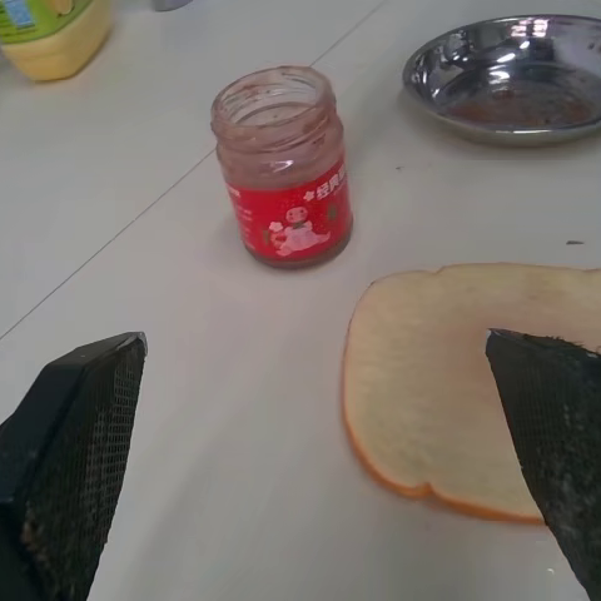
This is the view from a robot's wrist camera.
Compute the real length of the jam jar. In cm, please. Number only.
9.0

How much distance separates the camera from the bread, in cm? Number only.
17.7

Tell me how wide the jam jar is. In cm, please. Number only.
5.2

